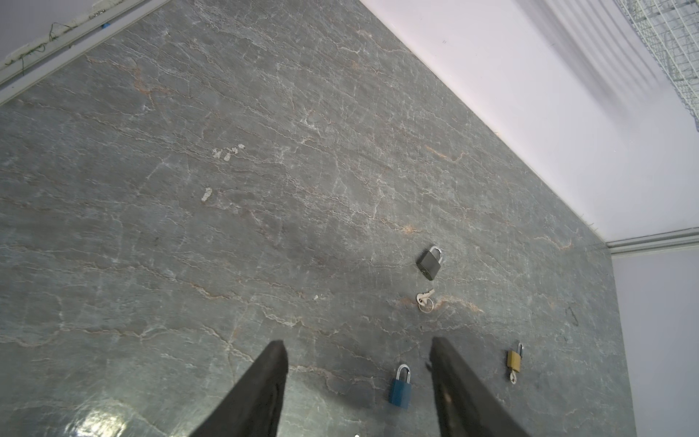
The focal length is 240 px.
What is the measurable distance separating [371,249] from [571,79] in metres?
0.541

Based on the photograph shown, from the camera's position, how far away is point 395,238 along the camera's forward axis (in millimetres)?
368

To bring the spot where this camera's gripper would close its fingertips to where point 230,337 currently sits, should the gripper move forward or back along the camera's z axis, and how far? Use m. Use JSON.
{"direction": "forward", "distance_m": 0.146}

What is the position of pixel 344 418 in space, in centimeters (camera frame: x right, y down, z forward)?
(-1.1, 20.7, 26.7)

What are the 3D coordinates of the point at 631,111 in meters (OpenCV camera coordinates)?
(0.569, -0.200, 0.503)

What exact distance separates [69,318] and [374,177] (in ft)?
1.130

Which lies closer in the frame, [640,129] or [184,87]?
[184,87]

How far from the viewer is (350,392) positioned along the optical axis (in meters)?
0.278

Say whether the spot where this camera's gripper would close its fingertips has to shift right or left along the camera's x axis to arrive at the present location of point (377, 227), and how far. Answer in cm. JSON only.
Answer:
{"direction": "right", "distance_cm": 3.5}

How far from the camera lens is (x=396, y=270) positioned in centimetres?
35.3

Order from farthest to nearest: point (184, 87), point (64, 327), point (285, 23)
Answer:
point (285, 23)
point (184, 87)
point (64, 327)

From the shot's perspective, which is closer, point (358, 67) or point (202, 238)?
point (202, 238)

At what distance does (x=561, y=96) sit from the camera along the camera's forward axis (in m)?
0.526

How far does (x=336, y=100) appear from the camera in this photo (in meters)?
0.390

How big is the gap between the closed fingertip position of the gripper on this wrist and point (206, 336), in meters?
0.204

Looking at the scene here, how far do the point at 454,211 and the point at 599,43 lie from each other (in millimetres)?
390

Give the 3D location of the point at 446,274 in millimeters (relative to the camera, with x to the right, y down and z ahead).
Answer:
(148, 89, 396)

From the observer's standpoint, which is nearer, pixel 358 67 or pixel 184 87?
pixel 184 87

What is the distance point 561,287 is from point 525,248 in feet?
0.436

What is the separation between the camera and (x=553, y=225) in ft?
1.994

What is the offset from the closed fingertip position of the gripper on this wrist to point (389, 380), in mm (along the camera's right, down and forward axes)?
(44, 139, 209)

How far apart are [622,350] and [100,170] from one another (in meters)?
1.030

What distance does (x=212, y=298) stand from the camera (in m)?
0.243

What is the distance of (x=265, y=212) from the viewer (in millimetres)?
290

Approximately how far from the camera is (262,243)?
0.278m

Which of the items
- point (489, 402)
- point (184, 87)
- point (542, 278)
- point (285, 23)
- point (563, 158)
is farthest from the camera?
point (563, 158)

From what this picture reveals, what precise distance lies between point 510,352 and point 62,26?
2.252 ft
